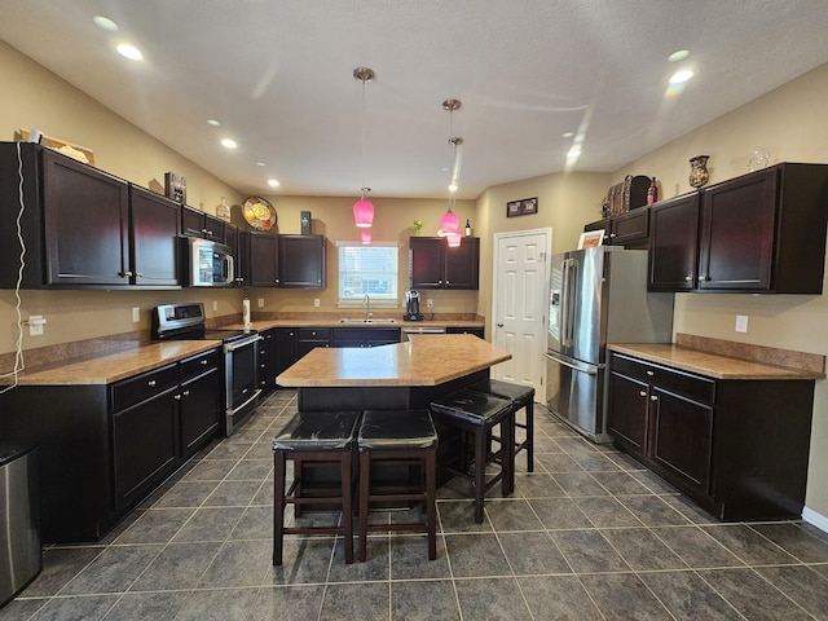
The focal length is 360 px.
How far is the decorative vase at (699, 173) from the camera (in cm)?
290.6
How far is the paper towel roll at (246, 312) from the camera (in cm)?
459.8
